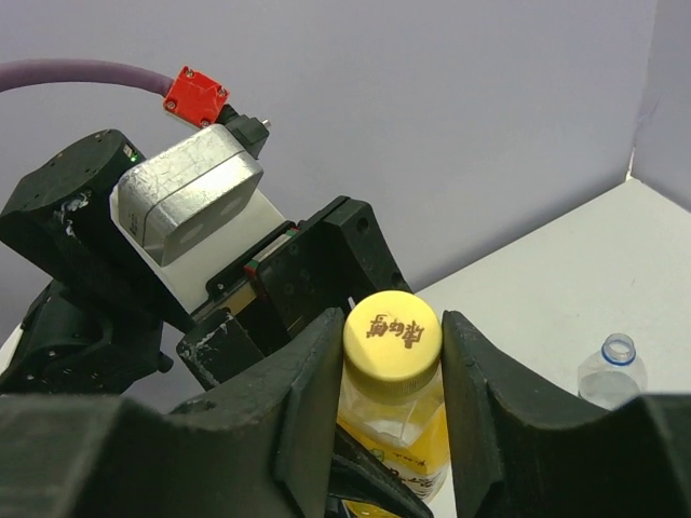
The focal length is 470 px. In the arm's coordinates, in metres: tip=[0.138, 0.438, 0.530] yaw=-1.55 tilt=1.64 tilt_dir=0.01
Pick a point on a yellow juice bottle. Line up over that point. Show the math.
Yellow juice bottle: at (392, 404)
Where the gripper would land: below the image
Gap right in the image ≈ -0.002 m
Gap up in the image ≈ -0.026 m, after correcting for the viewing angle (in raw pixels, the point is above the landing spot)
Image right, in the arm's axes = (cos(yaw), sin(yaw)) = (cos(-1.55), sin(-1.55)) = (0.021, -1.000)
Image up, in the arm's axes = (-sin(yaw), cos(yaw)) = (1.000, 0.021)
Move = gap right × image right + gap up × image up = -0.002 × (0.021, -1.000) + (-0.026) × (1.000, 0.021) = (-0.026, 0.001) m
Goal = tip + move = (0.138, 0.438) + (-0.026, 0.001) = (0.112, 0.439) m
Distance to move = √((-0.026)² + 0.001²) = 0.026 m
Already lined up (within 0.02 m)? 0.026 ≥ 0.02, so no
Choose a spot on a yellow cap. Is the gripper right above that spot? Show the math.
Yellow cap: at (392, 328)
Where the gripper would land: below the image
Gap right in the image ≈ 0.003 m
Gap up in the image ≈ -0.013 m, after correcting for the viewing angle (in raw pixels, the point is above the landing spot)
Image right, in the arm's axes = (cos(yaw), sin(yaw)) = (cos(-1.55), sin(-1.55)) = (0.021, -1.000)
Image up, in the arm's axes = (-sin(yaw), cos(yaw)) = (1.000, 0.021)
Move = gap right × image right + gap up × image up = 0.003 × (0.021, -1.000) + (-0.013) × (1.000, 0.021) = (-0.013, -0.003) m
Goal = tip + move = (0.138, 0.438) + (-0.013, -0.003) = (0.125, 0.435) m
Distance to move = √((-0.013)² + (-0.003)²) = 0.013 m
Lined up (within 0.02 m)? 0.013 < 0.02, so yes
